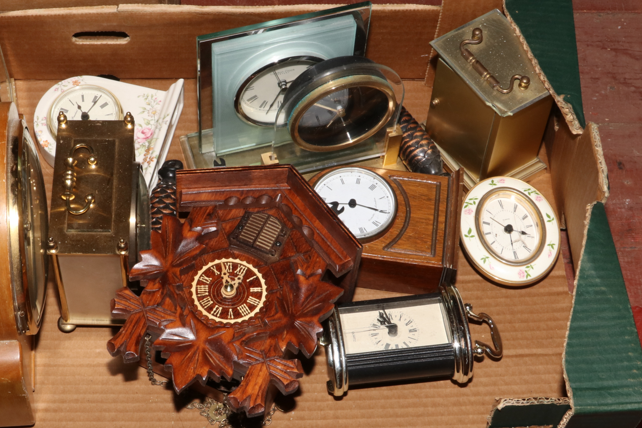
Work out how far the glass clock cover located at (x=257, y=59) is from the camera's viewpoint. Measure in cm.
~98.7 cm

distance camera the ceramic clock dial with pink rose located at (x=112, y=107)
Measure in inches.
~41.6 in

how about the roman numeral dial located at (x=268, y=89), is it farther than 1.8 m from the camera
No

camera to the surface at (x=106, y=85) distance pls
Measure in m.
~1.074 m

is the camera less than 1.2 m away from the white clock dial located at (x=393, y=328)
Yes

